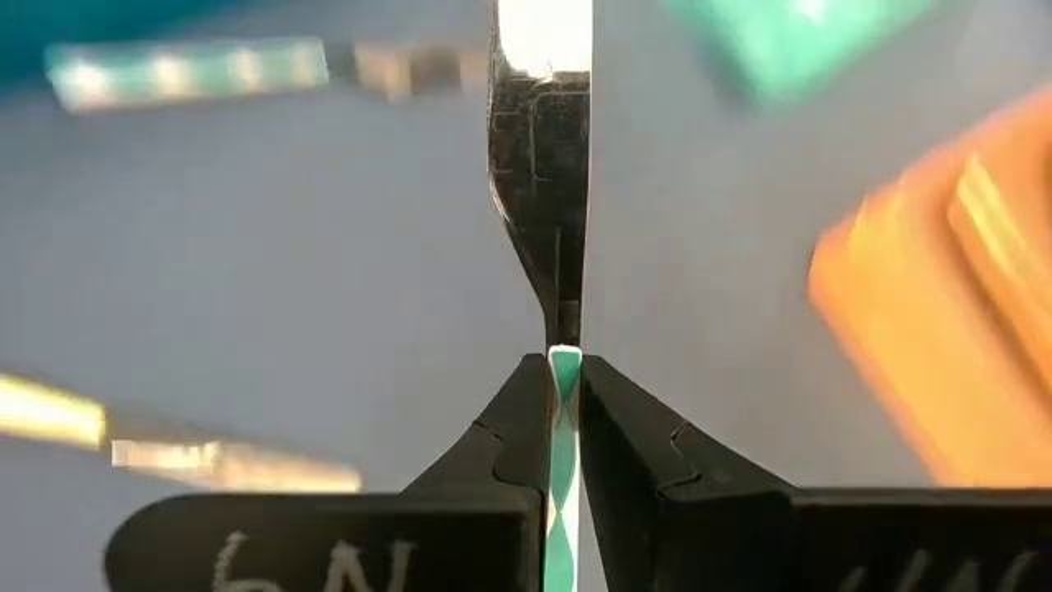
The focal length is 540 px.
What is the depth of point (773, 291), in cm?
23.5
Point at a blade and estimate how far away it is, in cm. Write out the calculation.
Pixel: (181, 453)
Edge pixels: (167, 477), (182, 425)
Size in the image = √((182 − 167)² + (477 − 425)²) = 54 px
Physical size ≈ 2.1 cm
Distance from the camera = focal length × physical size / size in the image = 540 × 2.1 / 54 = 21.0 cm
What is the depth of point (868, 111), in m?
0.253
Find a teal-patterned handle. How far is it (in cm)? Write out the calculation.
Pixel: (107, 76)
Edge pixels: (51, 79), (327, 69)
Size in the image = √((327 − 51)² + (79 − 69)²) = 276 px
Physical size ≈ 12.6 cm
Distance from the camera = focal length × physical size / size in the image = 540 × 12.6 / 276 = 24.7 cm
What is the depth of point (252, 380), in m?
0.219
